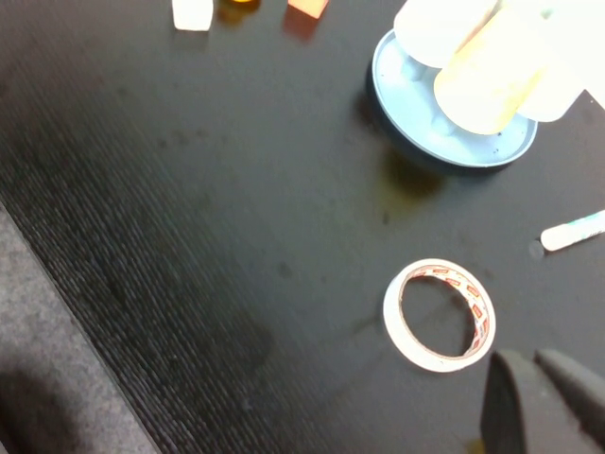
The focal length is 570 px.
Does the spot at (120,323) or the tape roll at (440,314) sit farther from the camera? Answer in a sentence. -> The tape roll at (440,314) is deeper.
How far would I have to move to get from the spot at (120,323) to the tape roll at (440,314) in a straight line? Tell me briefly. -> roughly 257mm
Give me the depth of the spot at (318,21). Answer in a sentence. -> I'd say 582mm.
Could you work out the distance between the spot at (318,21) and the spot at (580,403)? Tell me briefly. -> 546mm or so.
